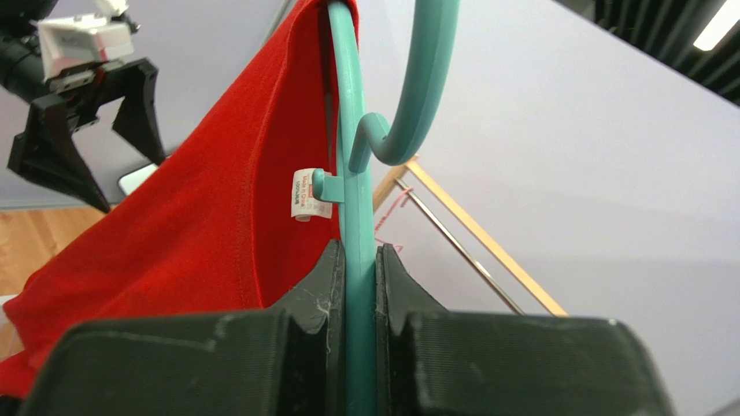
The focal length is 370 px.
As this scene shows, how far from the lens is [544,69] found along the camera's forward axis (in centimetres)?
73.0

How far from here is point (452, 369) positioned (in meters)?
0.03

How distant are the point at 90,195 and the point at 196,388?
41.8 centimetres

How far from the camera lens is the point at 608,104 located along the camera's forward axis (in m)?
0.68

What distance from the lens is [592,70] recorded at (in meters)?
0.69

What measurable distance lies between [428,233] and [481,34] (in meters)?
0.44

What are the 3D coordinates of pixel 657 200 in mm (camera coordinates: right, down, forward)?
(503, -10, 634)

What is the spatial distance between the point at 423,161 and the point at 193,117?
650mm

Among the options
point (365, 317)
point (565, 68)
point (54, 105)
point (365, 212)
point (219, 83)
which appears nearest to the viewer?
point (365, 317)

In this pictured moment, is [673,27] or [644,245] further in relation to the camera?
[673,27]

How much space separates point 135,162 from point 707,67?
6.440 feet

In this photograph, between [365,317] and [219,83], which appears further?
[219,83]

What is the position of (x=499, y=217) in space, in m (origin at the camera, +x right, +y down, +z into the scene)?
(0.272, 0.022, 0.751)

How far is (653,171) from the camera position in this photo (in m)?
0.64

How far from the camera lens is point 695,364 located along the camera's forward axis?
23.52 inches

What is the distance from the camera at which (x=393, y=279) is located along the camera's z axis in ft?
0.33

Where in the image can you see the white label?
(302, 192)

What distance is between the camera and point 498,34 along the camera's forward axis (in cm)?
77.3
